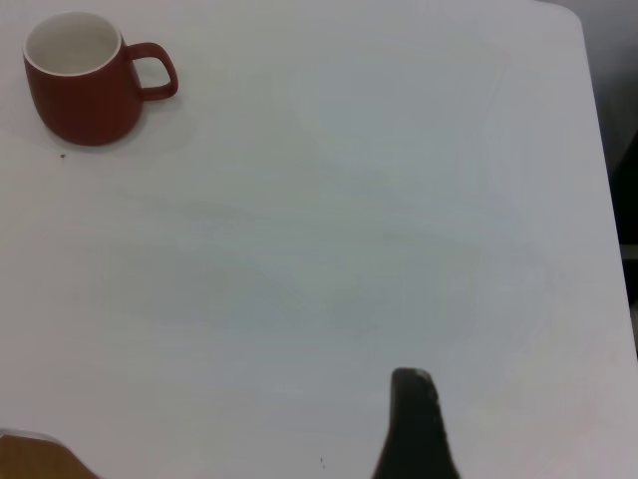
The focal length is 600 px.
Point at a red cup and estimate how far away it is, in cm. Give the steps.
Position in the image: (86, 101)
Edges: (39, 115), (125, 43)
Span in pixels = √((125 - 39)² + (115 - 43)²) = 112 px
True span ≈ 10.1 cm
Distance = focal length × true span / span in pixels = 600 × 10.1 / 112 = 54.1 cm
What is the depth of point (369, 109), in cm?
61.8
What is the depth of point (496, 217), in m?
0.563
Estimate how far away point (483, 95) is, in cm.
63.9
